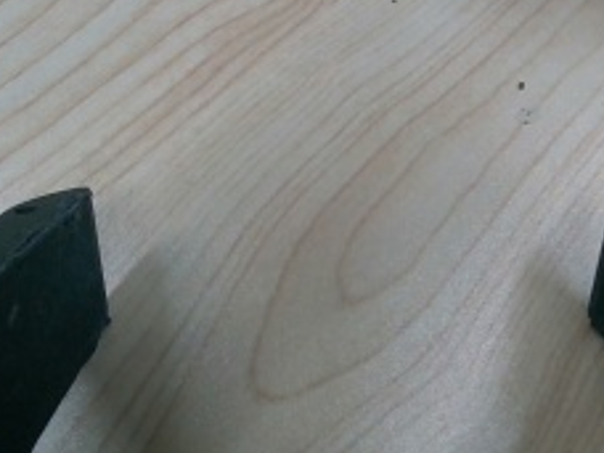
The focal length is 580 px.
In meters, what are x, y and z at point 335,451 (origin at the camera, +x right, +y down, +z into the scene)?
(0.005, 0.036, 0.090)

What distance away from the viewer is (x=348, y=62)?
123 millimetres

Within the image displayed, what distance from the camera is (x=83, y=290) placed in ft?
0.280

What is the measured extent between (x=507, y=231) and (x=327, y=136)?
0.039 m

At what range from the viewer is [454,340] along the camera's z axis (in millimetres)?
98

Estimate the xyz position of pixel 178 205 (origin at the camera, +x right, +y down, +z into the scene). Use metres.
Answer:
(-0.023, -0.004, 0.109)

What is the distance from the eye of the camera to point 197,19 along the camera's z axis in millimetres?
127

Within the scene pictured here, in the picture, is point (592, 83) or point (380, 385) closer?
point (380, 385)

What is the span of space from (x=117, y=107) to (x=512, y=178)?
0.080 metres

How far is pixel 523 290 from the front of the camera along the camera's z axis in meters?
0.101

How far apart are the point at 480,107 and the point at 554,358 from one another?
0.052 m

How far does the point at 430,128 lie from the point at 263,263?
0.144ft

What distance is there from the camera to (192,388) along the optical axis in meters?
0.095

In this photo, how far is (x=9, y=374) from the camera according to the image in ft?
0.220

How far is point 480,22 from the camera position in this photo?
12.7 centimetres

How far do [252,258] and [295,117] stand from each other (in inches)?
1.23

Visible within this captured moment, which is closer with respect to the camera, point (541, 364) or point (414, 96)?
point (541, 364)

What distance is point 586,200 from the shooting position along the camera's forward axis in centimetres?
10.9

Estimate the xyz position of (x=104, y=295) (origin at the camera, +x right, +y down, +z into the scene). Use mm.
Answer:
(-33, 12, 98)

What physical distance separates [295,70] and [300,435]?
0.073m
